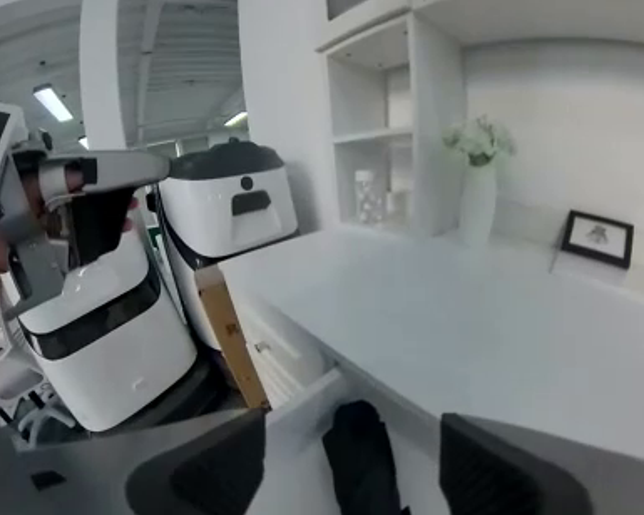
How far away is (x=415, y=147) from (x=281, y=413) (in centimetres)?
51.8

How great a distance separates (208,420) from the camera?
70 millimetres

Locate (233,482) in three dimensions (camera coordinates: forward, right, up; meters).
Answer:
(0.060, -0.030, -0.070)

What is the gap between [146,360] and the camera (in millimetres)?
812

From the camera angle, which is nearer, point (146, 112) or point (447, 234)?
point (447, 234)

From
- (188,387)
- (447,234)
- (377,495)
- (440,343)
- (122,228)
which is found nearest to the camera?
(377,495)

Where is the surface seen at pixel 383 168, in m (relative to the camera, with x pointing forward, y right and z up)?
(0.805, 0.199, 0.299)

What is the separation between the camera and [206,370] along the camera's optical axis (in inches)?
40.25

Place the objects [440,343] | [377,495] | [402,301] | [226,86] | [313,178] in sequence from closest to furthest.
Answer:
[377,495], [440,343], [402,301], [313,178], [226,86]

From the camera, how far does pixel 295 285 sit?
1.402 ft

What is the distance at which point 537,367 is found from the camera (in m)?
0.184

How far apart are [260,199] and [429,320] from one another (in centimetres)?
86.4

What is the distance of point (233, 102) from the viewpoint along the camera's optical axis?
454.9 centimetres

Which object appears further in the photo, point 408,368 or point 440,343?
point 440,343

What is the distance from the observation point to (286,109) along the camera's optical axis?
3.966 ft

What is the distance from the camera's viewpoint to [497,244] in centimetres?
50.0

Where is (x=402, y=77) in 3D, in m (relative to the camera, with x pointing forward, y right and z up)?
(0.691, 0.234, 0.569)

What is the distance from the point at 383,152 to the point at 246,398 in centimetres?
99.9

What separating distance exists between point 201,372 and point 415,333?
1.063 metres

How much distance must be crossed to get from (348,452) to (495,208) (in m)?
0.673

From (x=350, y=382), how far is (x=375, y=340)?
0.077m

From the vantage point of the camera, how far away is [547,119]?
424mm

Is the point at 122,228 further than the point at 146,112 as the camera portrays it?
No
